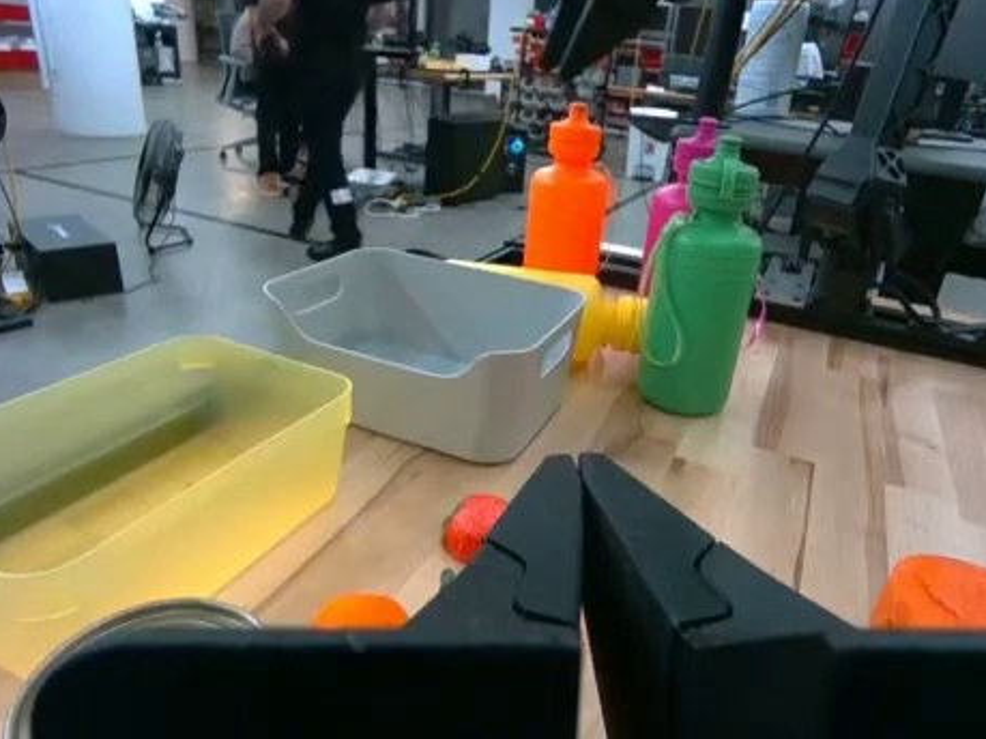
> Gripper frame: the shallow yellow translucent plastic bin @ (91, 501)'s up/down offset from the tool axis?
13.8 cm down
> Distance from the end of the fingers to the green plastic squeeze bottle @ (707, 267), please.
38.7 cm
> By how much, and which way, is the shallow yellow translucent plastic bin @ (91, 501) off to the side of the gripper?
23.3 cm to the left
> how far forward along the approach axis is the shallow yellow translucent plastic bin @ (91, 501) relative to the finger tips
21.7 cm
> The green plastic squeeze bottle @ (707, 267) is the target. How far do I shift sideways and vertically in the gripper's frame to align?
11.8 cm to the right and 4.6 cm down
